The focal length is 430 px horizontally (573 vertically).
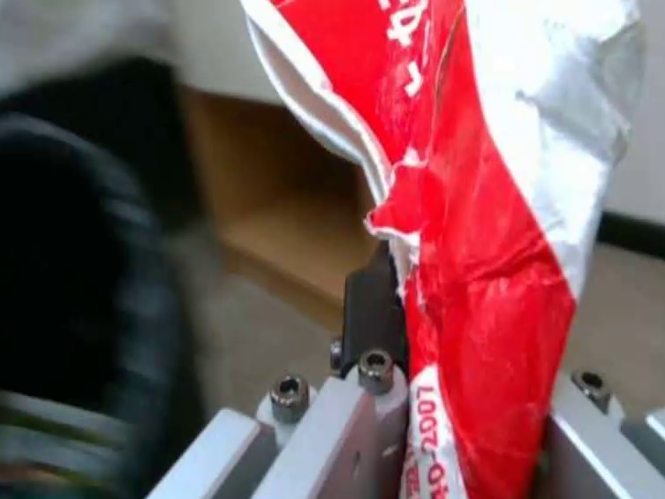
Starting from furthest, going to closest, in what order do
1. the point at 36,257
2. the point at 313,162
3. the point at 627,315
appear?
the point at 313,162, the point at 627,315, the point at 36,257

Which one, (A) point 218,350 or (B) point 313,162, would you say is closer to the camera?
(A) point 218,350

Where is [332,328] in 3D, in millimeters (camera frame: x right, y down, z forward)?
(1, 93, 675)

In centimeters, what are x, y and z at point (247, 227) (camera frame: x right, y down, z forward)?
(-15.9, -3.0, 82.8)

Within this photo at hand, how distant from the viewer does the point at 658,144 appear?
61.7 centimetres

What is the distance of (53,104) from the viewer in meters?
0.695

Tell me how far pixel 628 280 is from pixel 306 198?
58.4 centimetres

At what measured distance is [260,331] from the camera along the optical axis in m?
0.717

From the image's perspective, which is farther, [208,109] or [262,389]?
[208,109]

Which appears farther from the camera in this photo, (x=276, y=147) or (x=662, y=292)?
(x=276, y=147)

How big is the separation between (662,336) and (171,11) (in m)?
0.765

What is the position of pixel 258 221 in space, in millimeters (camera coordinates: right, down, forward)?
(-141, -40, 838)

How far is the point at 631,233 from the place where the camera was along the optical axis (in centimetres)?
68.5

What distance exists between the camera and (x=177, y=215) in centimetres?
105.7

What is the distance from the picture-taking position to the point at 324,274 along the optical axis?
2.216 ft

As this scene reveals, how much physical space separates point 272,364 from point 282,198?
31.7 centimetres

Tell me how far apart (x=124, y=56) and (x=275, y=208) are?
1.031 ft

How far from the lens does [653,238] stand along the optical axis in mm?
666

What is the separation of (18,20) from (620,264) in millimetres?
913

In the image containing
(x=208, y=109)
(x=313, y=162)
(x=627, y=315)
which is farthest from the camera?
(x=313, y=162)

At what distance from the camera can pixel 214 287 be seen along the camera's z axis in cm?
82.8

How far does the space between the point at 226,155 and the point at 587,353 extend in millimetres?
652

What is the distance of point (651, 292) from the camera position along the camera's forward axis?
0.619m
